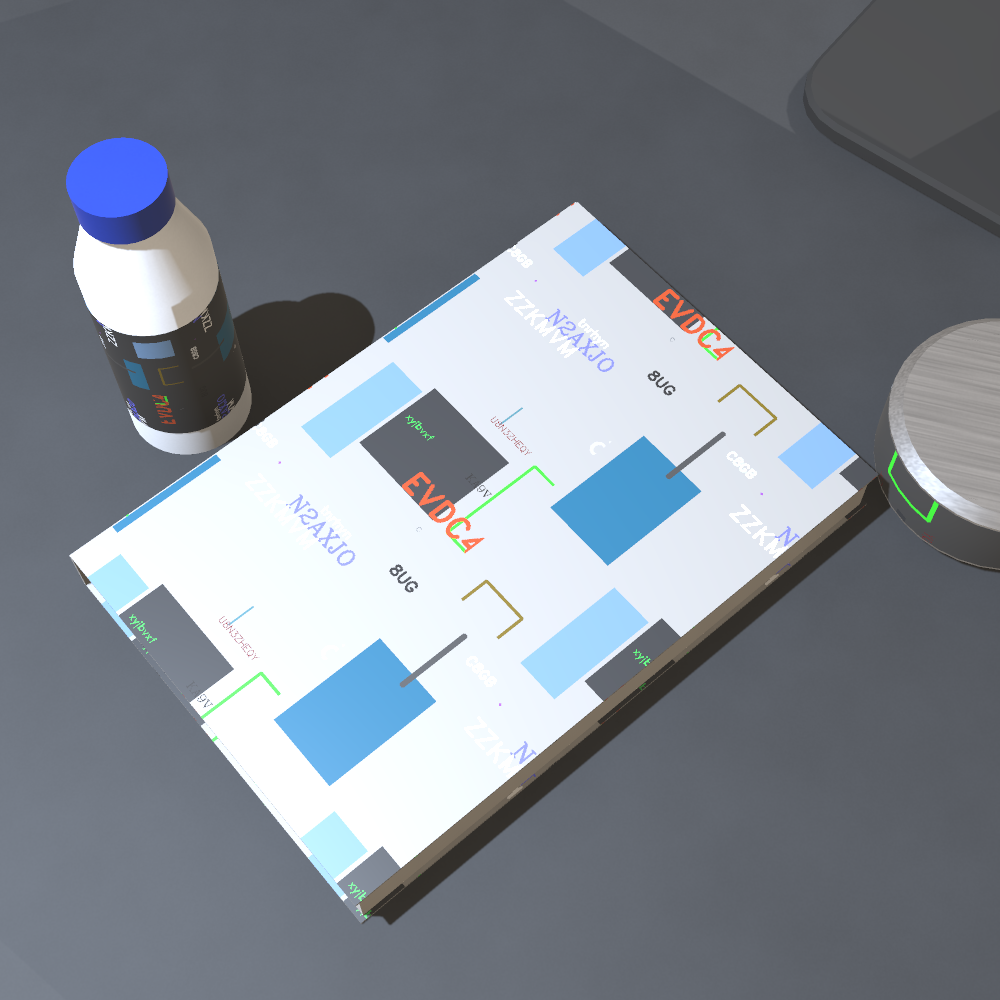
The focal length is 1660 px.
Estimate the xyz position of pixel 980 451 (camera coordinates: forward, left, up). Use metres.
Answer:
(0.551, -0.159, 0.016)

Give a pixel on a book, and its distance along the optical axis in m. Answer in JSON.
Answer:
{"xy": [470, 549], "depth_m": 0.550}

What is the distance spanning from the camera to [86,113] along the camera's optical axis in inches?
26.32

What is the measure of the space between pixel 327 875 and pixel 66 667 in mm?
115

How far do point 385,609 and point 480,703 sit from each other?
0.045 m

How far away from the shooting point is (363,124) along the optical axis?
665 millimetres

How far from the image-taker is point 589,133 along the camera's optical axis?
0.661 m

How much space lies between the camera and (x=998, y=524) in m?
0.541

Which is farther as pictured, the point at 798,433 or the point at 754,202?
the point at 754,202

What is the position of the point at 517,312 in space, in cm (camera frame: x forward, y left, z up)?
(59.4, -0.6, 6.7)

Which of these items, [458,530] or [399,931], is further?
[458,530]

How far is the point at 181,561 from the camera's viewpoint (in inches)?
21.60

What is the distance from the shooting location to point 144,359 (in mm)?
539

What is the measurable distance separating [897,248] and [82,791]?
0.357 m

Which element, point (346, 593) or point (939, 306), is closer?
point (346, 593)

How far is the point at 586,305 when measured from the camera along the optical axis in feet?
1.954

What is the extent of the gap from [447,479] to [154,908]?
0.168m

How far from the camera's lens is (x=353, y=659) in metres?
0.532
